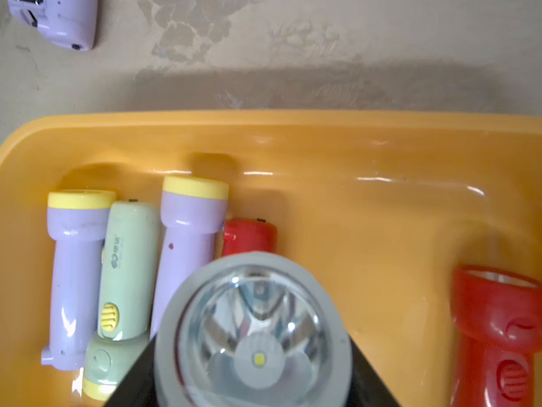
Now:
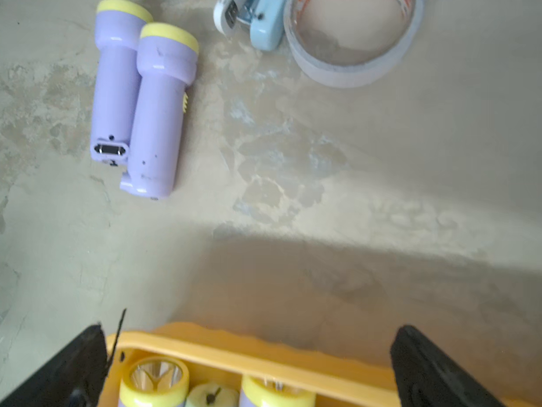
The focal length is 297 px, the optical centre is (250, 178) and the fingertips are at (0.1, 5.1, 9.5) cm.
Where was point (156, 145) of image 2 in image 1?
out of view
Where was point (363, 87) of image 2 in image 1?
out of view
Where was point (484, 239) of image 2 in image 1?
[360, 44]
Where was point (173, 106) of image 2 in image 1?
out of view
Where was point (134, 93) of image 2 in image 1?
out of view
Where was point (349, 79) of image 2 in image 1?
out of view
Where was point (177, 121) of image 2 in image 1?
out of view
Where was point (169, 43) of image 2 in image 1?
out of view
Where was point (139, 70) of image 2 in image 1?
out of view
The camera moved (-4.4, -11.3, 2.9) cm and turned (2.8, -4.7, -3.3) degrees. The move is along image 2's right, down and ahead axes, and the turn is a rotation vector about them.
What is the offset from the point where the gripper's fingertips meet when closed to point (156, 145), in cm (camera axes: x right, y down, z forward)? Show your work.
In image 1: out of view, so can't triangulate
Depth ≈ 22.2 cm
Right of the camera ≈ -7.0 cm
Down from the camera ≈ -2.3 cm
From the fingertips = (right, down, depth) − fingertips = (-7.0, -2.3, 22.2) − (0.1, 5.1, 9.5) = (-7.1, -7.4, 12.7) cm
Between the fingers? no
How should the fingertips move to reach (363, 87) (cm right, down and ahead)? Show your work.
In image 1: out of view, so can't triangulate
Depth ≈ 21.9 cm
Right of the camera ≈ 8.3 cm
Down from the camera ≈ -6.3 cm
From the fingertips = (right, down, depth) − fingertips = (8.3, -6.3, 21.9) − (0.1, 5.1, 9.5) = (8.2, -11.4, 12.4) cm
Between the fingers? no
